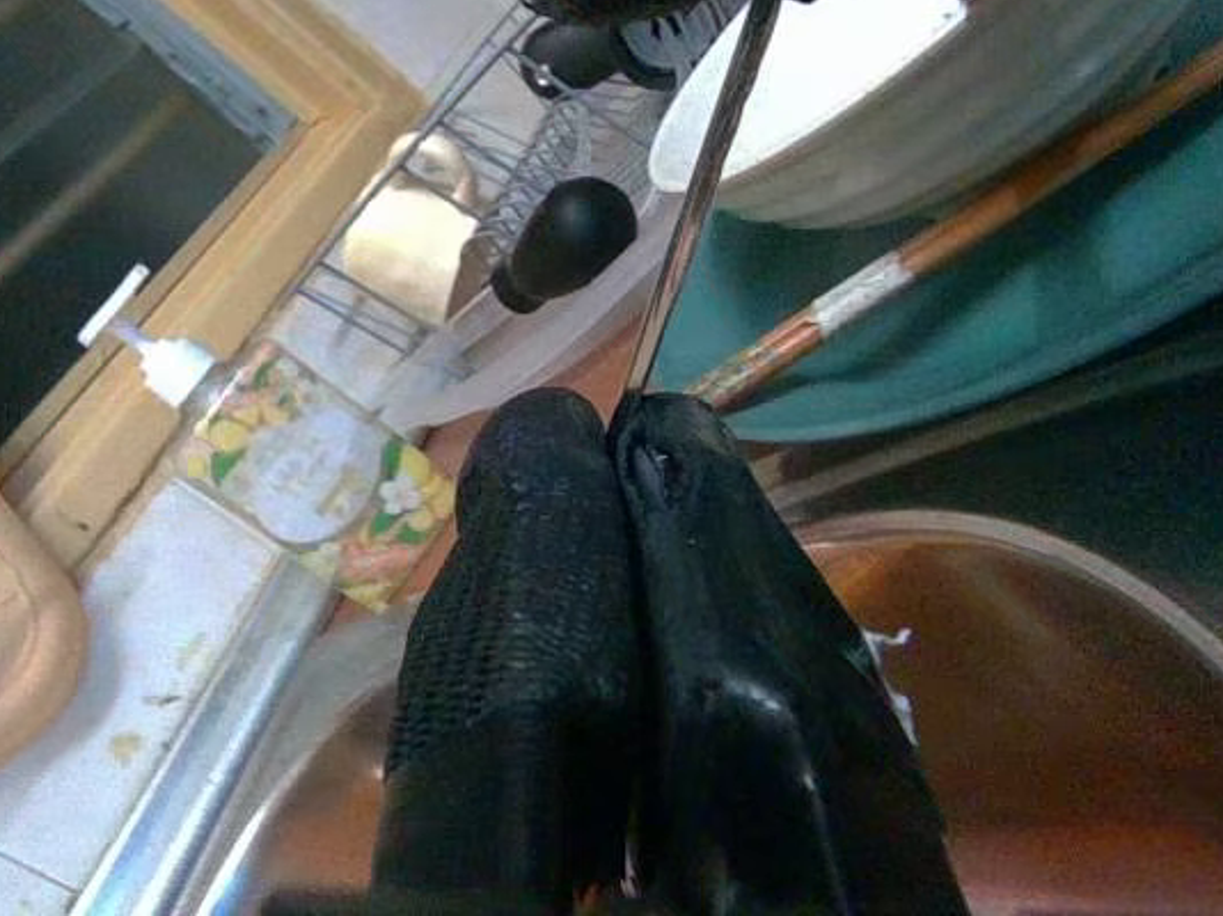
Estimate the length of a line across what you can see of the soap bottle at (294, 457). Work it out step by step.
Real span ≈ 18.2 cm
Edge pixels: (93, 317), (424, 547)
Apparent span = √((424 - 93)² + (547 - 317)²) = 403 px
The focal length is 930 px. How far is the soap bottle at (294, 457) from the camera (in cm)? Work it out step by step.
Depth = focal length · real span / apparent span = 930 · 18.2 / 403 = 42.0 cm
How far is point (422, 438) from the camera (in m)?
0.550
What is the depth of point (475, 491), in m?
0.082
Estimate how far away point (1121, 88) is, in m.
0.205
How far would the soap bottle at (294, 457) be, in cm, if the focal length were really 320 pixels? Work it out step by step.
Depth = focal length · real span / apparent span = 320 · 18.2 / 403 = 14.5 cm
